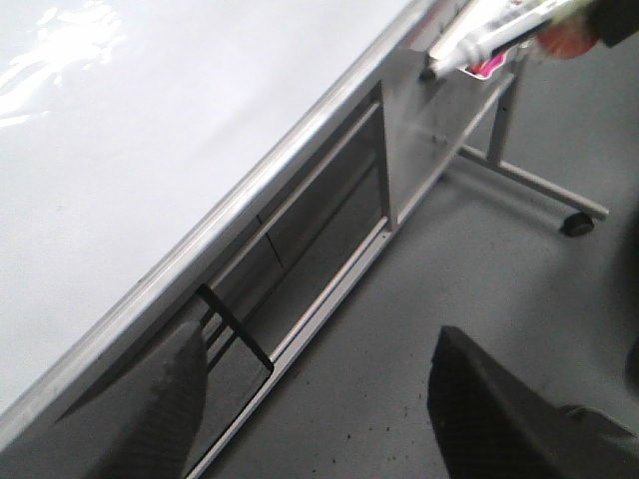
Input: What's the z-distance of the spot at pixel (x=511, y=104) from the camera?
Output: ~105.0 cm
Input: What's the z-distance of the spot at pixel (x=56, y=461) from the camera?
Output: ~6.1 cm
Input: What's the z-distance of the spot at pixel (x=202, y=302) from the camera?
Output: ~47.6 cm
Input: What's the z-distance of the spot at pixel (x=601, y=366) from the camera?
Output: ~103.7 cm
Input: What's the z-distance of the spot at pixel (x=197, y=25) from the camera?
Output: ~35.6 cm
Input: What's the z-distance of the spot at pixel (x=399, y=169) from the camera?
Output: ~71.3 cm
